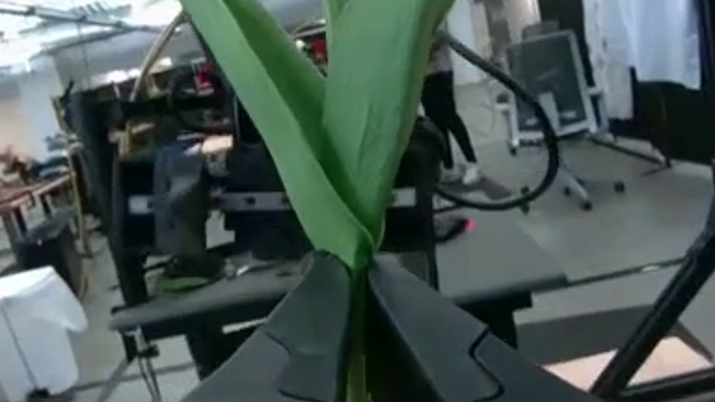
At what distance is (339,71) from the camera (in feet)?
0.364

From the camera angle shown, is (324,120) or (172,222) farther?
(172,222)

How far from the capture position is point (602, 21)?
4.254m

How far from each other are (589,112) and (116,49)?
11.194 feet

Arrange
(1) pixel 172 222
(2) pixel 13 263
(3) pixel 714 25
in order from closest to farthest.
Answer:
1. (1) pixel 172 222
2. (3) pixel 714 25
3. (2) pixel 13 263

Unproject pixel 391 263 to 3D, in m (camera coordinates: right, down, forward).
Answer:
(0.005, 0.010, 0.102)

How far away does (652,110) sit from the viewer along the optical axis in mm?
4211

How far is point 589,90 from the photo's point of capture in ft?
12.483

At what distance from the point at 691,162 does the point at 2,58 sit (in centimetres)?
489.7

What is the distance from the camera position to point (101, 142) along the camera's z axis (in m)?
1.010

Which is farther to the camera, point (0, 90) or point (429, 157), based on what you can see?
point (0, 90)

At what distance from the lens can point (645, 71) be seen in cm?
401.5

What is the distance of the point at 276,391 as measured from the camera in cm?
6.1

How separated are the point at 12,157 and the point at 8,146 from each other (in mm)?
91

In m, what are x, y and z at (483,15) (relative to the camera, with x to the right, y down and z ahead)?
(0.957, -1.431, 4.690)

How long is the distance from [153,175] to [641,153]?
4895 millimetres

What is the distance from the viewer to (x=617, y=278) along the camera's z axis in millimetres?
2939

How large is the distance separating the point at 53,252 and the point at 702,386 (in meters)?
4.045

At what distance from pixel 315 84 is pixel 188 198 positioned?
0.696 ft

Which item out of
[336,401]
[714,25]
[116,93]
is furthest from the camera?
[116,93]

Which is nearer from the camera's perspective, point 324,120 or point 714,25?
point 324,120

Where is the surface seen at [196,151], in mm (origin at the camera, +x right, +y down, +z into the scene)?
(-93, -29, 341)

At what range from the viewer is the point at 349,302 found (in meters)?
0.086
